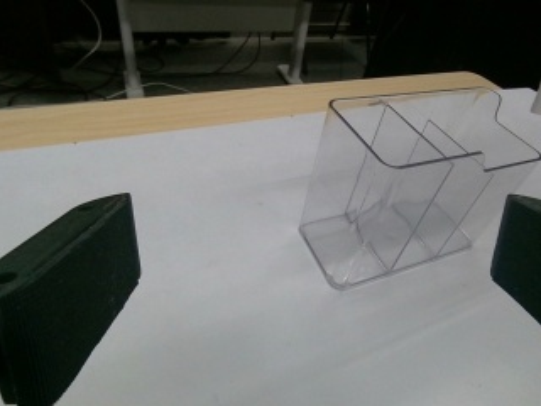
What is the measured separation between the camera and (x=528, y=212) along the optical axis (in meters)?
0.080

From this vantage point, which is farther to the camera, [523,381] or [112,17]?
[112,17]

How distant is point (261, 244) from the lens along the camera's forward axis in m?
0.254

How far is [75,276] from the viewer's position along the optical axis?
7.0 centimetres

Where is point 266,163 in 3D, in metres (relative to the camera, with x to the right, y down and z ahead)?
(-0.003, -0.034, 0.319)

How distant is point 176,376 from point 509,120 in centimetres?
46.0

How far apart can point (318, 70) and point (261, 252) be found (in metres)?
1.846

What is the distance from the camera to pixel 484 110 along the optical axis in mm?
242

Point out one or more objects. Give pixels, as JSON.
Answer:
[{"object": "clear glossy plastic organizer", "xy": [404, 195]}]

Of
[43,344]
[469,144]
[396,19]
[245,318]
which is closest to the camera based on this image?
[43,344]

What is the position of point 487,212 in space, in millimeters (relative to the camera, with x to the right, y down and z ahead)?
(146, 6, 238)

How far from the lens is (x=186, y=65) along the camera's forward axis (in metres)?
1.800

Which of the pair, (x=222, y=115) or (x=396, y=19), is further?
(x=396, y=19)

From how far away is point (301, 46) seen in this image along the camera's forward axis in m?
1.662

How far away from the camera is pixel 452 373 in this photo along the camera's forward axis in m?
0.201

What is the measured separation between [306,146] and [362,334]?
0.610ft

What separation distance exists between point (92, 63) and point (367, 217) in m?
1.838

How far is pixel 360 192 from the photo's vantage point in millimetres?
184
